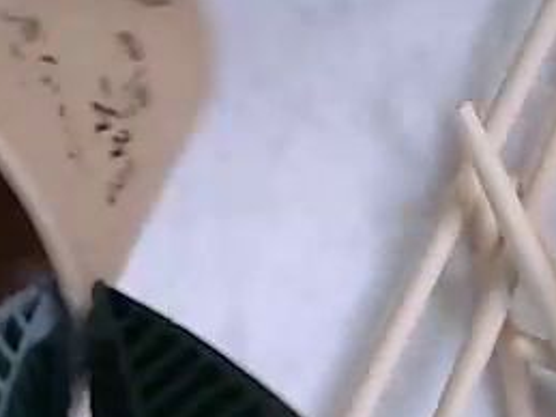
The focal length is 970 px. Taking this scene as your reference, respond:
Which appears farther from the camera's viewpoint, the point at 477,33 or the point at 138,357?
the point at 477,33

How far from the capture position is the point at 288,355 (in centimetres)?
20.9

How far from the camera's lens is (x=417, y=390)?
209 mm

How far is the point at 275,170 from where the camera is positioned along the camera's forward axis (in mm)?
212

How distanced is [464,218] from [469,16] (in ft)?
0.143

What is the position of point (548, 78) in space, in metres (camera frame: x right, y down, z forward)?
(0.056, -0.028, 0.215)

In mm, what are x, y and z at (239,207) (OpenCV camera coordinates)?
(-8, 0, 211)

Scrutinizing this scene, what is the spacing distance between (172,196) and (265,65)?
0.116ft

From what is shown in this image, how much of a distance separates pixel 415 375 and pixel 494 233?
3.3 cm

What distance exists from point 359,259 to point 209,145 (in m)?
0.040

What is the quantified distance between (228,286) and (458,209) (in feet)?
0.165

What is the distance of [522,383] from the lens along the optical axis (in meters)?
0.207

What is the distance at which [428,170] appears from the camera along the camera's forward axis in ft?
0.697

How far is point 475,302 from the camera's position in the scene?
0.689 feet

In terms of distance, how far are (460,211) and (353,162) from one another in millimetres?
24

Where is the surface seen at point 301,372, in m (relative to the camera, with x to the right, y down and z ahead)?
(0.005, 0.034, 0.209)

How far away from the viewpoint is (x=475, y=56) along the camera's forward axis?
8.45 inches

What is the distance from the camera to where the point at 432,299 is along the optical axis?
0.211m

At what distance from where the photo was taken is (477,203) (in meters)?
0.212
